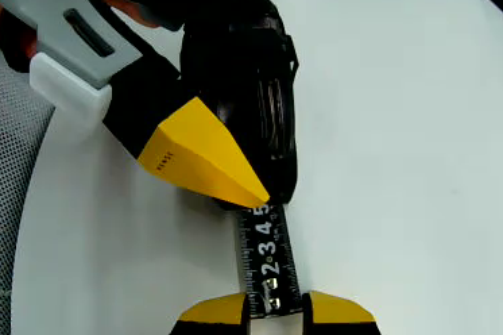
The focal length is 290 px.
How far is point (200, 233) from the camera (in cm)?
15.5
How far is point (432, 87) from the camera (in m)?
0.207
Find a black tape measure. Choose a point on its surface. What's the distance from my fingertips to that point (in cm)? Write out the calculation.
Where the fingertips would meet: pixel (285, 282), depth ≈ 12.5 cm
Black tape measure: pixel (263, 233), depth ≈ 13.1 cm
Forward = object depth - fingertip depth = 13.1 - 12.5 = 0.6 cm
Right of the fingertips ≈ -1.0 cm
Down from the fingertips ≈ -2.3 cm
Distance = √(forward² + right² + down²) = √(0.6² + (-1.0)² + (-2.3)²) = 2.6 cm
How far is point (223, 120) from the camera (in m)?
0.122
